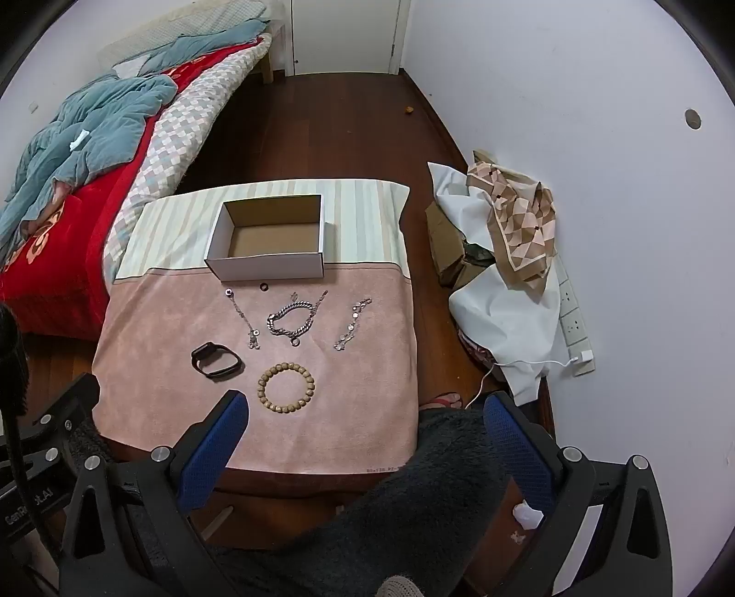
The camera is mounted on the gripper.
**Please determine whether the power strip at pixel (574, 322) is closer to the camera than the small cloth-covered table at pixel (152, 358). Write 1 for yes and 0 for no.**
0

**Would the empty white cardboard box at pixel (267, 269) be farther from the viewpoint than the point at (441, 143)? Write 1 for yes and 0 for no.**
0

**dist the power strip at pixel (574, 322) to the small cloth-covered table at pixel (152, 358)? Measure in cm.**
98.9 cm

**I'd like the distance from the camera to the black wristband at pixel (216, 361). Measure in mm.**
382 mm

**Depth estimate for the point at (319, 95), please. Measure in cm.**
149.4 cm

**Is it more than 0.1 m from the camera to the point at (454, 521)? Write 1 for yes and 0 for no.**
1

